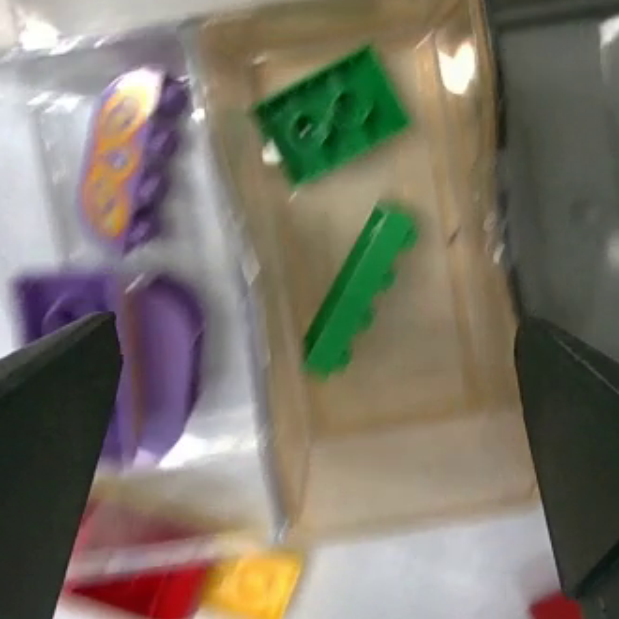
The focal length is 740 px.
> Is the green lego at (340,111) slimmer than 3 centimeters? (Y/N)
N
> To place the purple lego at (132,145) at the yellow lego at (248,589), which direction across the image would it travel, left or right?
right
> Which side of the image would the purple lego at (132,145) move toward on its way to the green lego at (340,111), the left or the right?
right
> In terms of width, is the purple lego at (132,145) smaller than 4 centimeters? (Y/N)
Y
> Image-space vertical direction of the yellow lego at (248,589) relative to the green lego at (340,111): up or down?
down
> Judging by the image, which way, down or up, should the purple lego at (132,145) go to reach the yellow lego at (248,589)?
down
